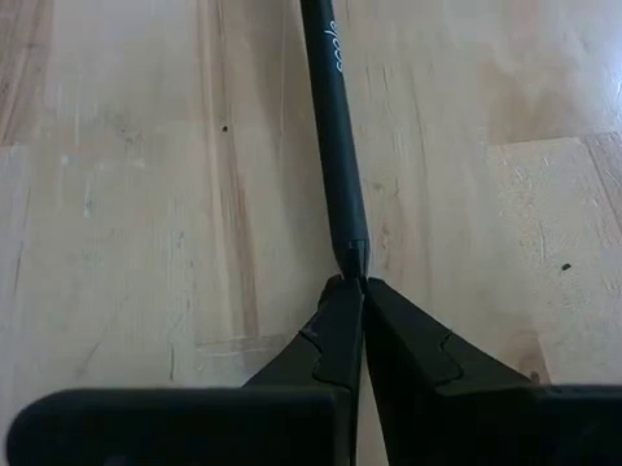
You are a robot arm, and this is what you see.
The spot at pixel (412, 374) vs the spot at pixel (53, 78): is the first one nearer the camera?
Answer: yes
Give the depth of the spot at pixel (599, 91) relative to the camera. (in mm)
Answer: around 130 millimeters
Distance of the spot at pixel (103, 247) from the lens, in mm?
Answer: around 116 millimeters
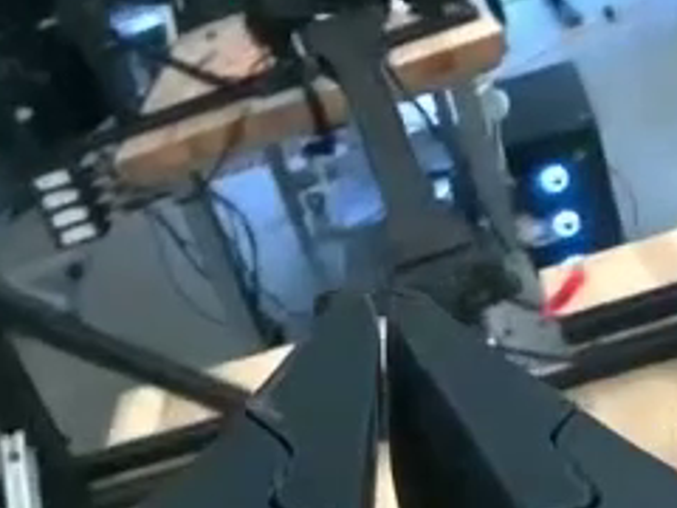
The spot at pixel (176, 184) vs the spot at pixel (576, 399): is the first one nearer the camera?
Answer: no
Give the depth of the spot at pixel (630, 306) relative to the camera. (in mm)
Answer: around 790 millimeters
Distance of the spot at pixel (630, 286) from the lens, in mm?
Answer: around 846 millimeters
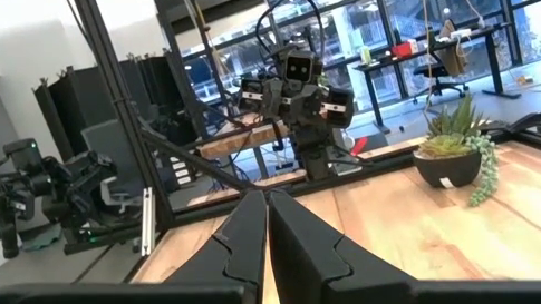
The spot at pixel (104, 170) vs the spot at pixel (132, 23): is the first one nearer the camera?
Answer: yes
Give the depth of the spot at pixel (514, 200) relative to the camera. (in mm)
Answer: around 515 millimeters
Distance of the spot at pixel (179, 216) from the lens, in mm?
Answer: around 834 millimeters
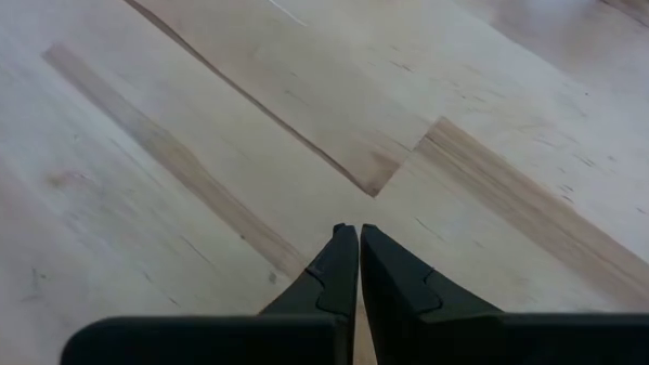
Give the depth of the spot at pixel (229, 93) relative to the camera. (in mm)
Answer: around 148 millimeters
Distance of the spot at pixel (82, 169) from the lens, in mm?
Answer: around 148 millimeters
